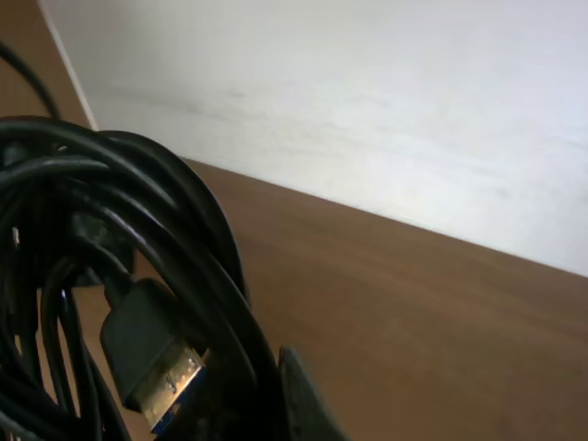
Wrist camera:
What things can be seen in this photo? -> Coiled black cables, a connector, a brown surface, a white wall
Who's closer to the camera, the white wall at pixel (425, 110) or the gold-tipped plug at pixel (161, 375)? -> The gold-tipped plug
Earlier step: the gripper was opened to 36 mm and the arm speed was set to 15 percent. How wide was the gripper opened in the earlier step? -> The gripper was opened to 36 mm.
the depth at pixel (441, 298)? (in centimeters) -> 55.1 cm
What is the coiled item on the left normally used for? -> Connecting electronic devices
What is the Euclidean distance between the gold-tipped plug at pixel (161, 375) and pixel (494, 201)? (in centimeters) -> 57.6 cm
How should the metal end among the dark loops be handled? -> Hold it by its black casing and avoid bending or knocking the metal tip.
